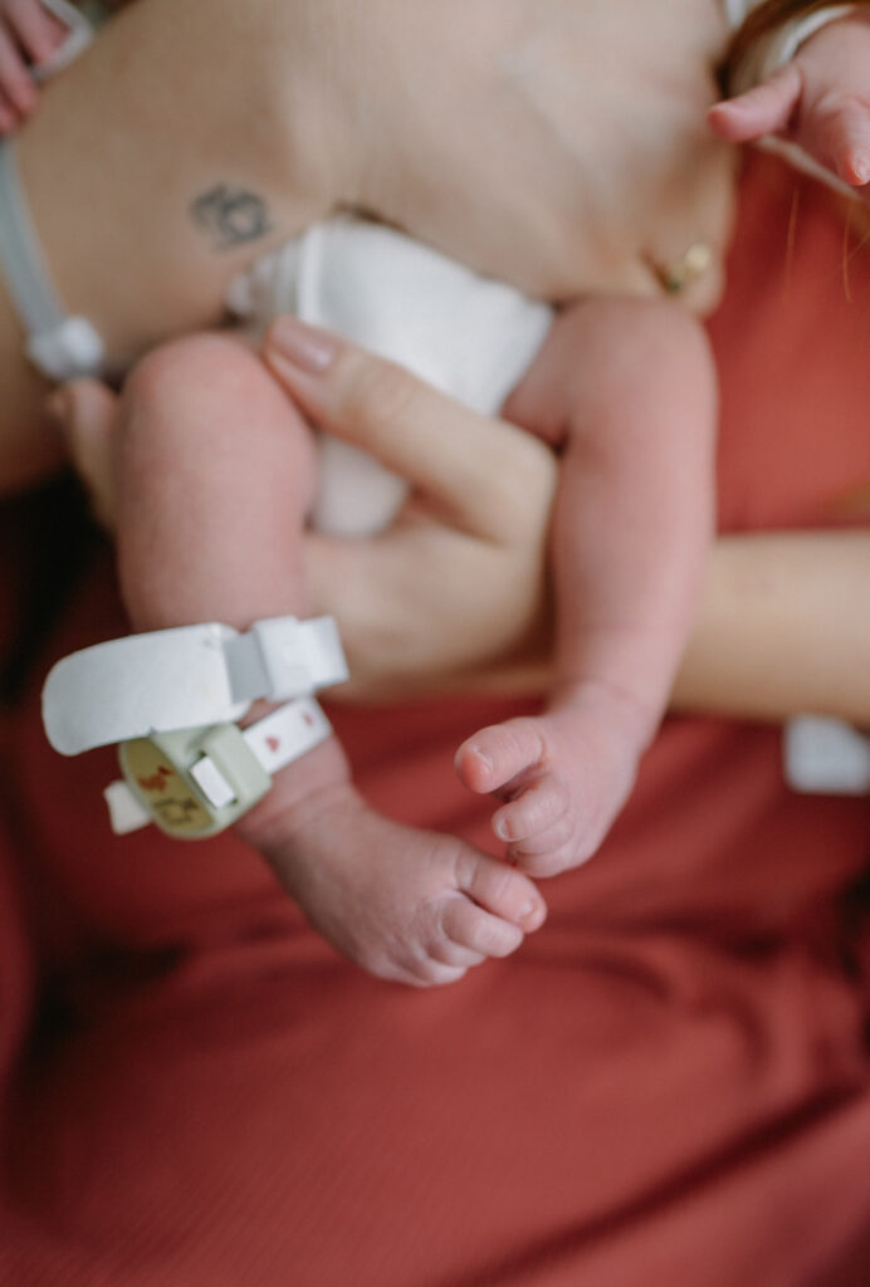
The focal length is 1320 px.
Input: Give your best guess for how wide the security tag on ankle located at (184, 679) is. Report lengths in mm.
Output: I'd estimate 24 mm.
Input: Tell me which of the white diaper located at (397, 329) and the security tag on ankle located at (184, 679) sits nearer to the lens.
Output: The security tag on ankle is nearer the lens.
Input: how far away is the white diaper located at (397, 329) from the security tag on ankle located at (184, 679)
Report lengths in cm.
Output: The distance is about 13.6 cm.
